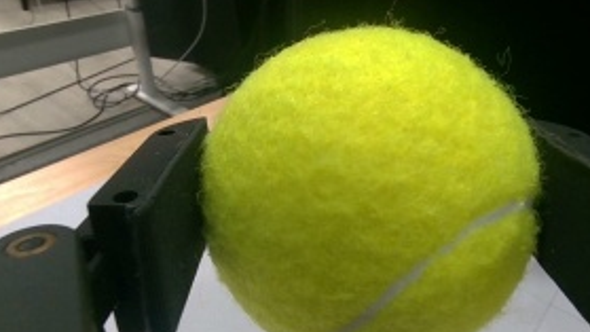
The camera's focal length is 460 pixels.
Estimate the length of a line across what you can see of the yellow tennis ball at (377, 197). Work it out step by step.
Physical size ≈ 6.7 cm
Edges: (204, 197), (533, 197)
Apparent size = 533 - 204 = 329 px
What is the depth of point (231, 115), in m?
0.09
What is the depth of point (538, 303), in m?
0.36
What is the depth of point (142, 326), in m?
0.08
